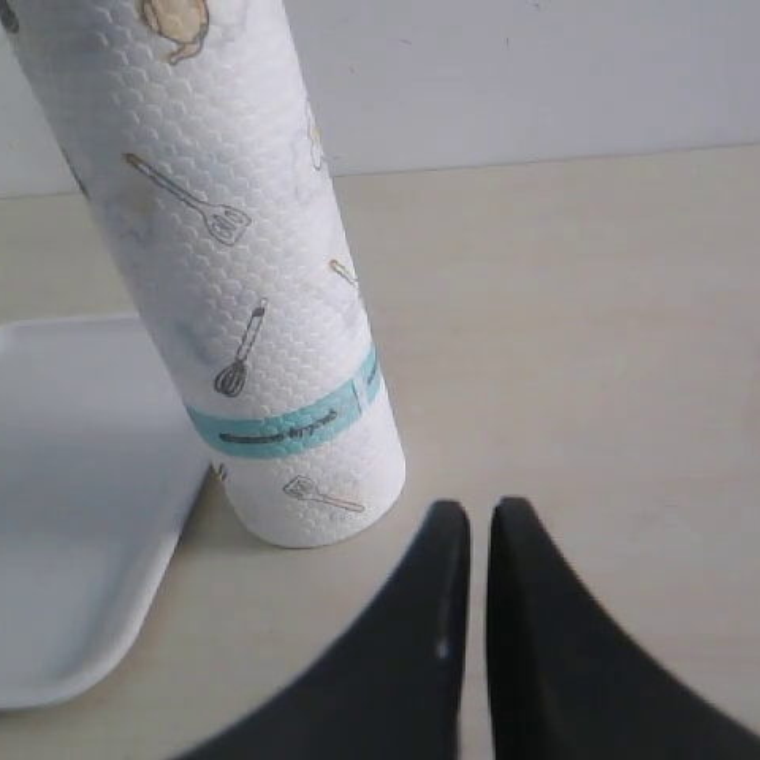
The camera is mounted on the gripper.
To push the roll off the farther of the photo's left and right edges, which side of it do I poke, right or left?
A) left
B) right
A)
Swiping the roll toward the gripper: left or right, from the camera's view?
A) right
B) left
A)
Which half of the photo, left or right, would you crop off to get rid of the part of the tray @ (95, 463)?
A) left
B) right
A)
